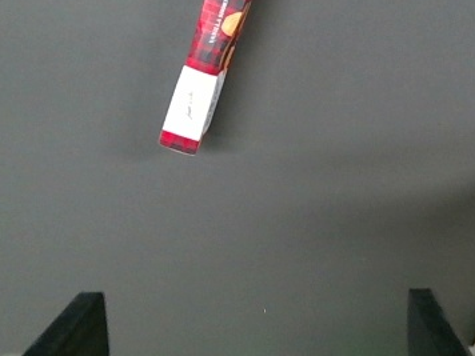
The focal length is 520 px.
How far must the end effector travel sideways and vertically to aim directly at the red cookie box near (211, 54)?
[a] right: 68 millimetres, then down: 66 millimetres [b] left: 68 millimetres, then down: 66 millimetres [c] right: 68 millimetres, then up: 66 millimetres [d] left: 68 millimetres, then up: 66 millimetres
d
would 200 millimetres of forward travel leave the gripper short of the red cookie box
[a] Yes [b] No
a
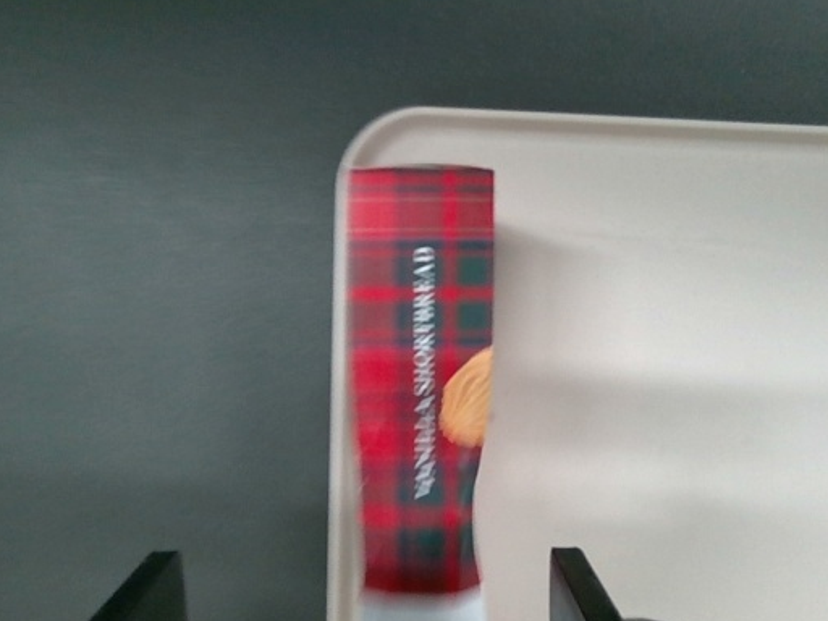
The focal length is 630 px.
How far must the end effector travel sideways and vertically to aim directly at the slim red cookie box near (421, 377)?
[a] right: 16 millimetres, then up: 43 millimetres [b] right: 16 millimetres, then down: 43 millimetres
a
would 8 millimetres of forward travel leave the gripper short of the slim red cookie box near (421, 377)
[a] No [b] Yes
b
